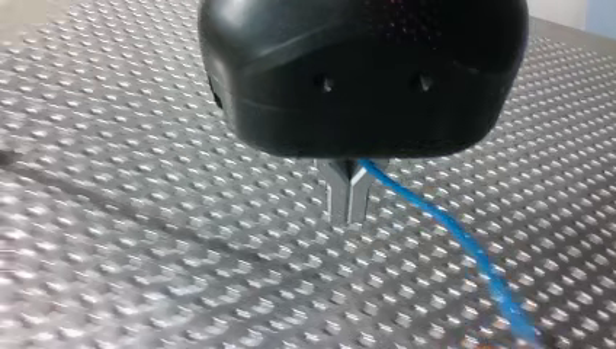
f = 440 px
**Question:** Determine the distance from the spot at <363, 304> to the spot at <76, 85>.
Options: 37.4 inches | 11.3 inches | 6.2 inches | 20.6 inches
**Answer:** 11.3 inches

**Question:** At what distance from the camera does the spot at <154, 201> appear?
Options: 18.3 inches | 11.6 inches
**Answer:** 11.6 inches

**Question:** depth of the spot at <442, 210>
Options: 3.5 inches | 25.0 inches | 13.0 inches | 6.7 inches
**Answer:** 13.0 inches

